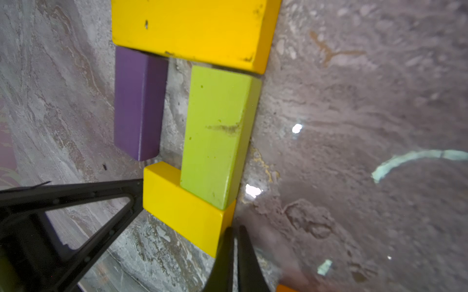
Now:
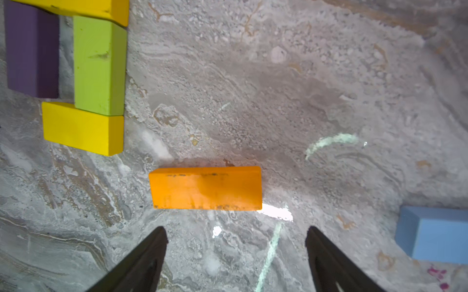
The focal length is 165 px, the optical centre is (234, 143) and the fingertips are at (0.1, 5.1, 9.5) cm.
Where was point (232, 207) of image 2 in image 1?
out of view
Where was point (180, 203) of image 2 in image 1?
out of view
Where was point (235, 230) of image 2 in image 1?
out of view
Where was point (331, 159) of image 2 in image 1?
out of view
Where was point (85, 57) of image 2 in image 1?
[202, 126]
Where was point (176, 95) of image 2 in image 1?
[336, 194]
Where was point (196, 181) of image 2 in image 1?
out of view
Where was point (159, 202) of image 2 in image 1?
out of view
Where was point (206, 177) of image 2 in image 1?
out of view
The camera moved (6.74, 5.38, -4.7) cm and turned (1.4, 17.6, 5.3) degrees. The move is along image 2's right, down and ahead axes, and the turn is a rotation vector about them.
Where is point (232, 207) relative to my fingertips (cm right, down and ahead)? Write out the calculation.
Same point in image 1: out of view, so can't triangulate
Depth ≈ 12.2 cm
Right of the camera ≈ -0.1 cm
Down from the camera ≈ 4.5 cm
Offset = (right, down, depth) - fingertips = (-0.1, 4.5, 12.2) - (0.1, 5.1, 9.5) = (-0.2, -0.6, 2.7) cm
Is that point where the fingertips would close? no
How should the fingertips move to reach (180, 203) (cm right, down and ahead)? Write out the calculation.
Same point in image 1: out of view, so can't triangulate
Depth ≈ 12.8 cm
Right of the camera ≈ -4.2 cm
Down from the camera ≈ 4.4 cm
Offset = (right, down, depth) - fingertips = (-4.2, 4.4, 12.8) - (0.1, 5.1, 9.5) = (-4.3, -0.7, 3.3) cm
Is that point where the fingertips would close? no
